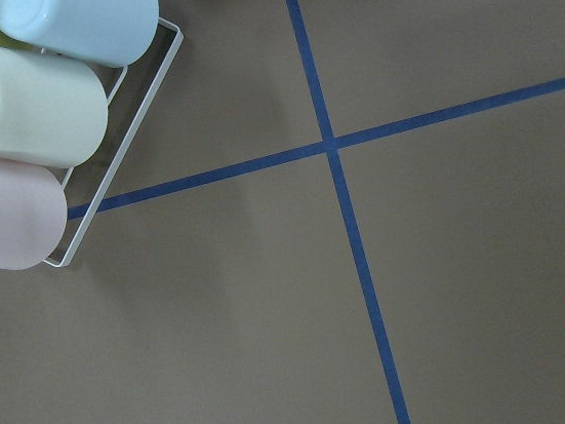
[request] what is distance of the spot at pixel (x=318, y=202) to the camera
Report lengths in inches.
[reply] About 16.1 inches.
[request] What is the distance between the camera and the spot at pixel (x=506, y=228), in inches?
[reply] About 15.9 inches.
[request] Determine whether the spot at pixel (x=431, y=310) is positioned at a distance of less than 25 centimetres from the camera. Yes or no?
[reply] No.
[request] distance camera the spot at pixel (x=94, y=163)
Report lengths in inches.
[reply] About 16.3 inches.
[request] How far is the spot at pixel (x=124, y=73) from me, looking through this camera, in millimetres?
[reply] About 413 millimetres.
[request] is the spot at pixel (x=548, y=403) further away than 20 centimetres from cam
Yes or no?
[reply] Yes.
